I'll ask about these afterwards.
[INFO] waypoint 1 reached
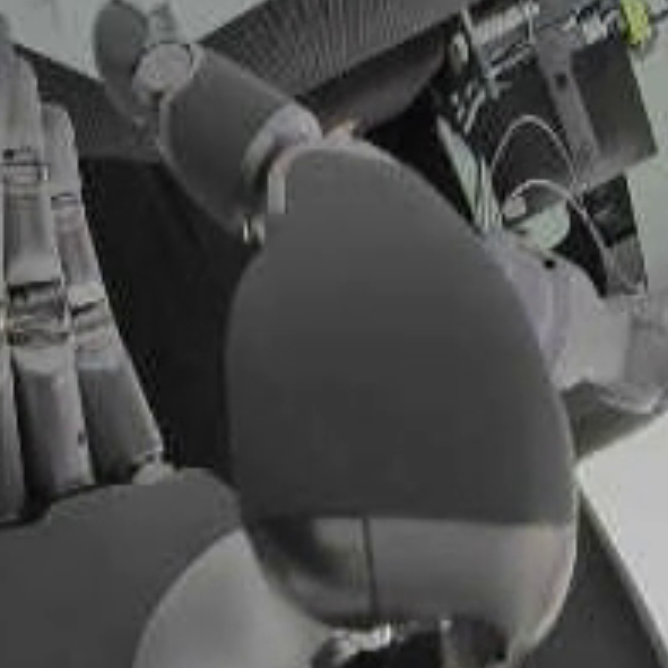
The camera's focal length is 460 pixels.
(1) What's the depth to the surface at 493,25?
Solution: 1129 mm
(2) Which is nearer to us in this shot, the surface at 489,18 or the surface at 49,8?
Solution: the surface at 49,8
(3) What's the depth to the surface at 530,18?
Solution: 1093 mm
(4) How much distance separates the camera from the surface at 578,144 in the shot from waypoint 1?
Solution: 1114 mm
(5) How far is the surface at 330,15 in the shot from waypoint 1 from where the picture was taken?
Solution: 425 mm
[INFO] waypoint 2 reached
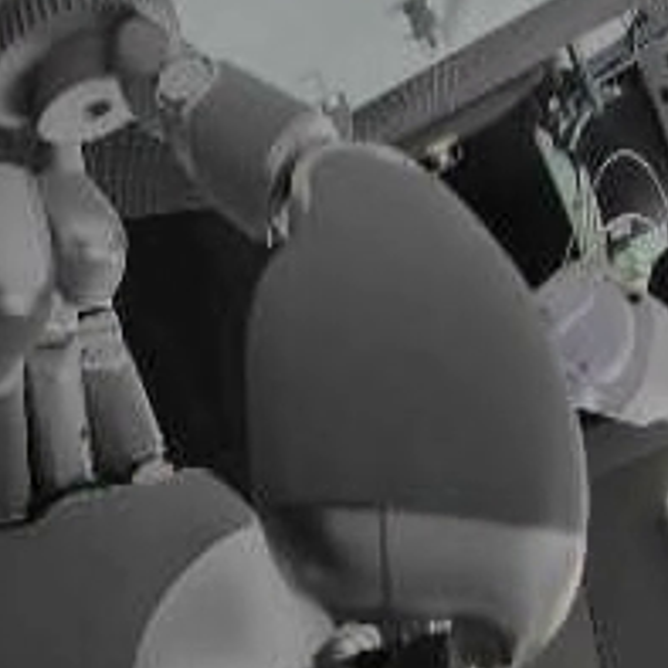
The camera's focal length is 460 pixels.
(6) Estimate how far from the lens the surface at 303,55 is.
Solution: 205 mm
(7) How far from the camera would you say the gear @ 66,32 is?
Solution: 84 mm
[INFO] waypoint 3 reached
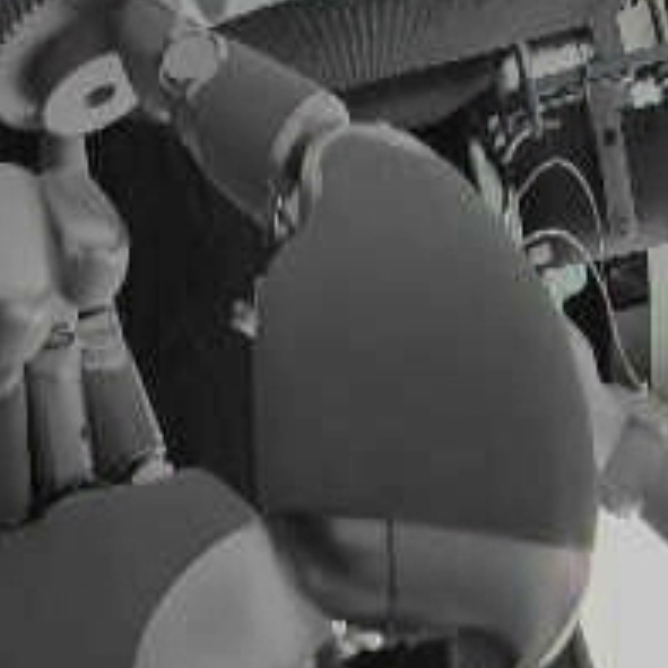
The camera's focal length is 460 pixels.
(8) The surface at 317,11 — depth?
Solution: 322 mm
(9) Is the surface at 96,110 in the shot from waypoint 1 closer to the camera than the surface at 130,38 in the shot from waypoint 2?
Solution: no
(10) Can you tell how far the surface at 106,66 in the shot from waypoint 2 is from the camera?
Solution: 91 mm
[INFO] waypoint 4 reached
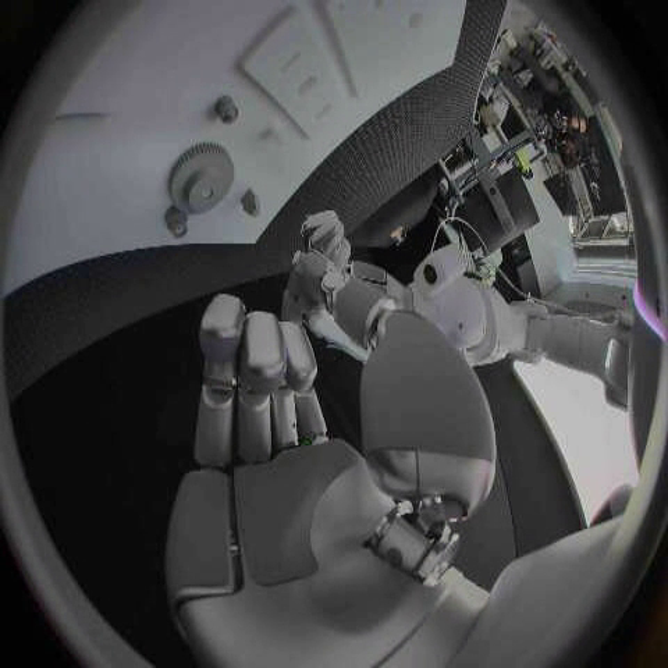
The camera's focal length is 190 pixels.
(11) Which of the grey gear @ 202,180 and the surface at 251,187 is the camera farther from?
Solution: the surface at 251,187
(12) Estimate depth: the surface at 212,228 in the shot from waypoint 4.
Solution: 190 mm
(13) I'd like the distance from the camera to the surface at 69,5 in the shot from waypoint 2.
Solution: 78 mm
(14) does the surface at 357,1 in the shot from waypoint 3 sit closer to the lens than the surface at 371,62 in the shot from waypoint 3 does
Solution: yes
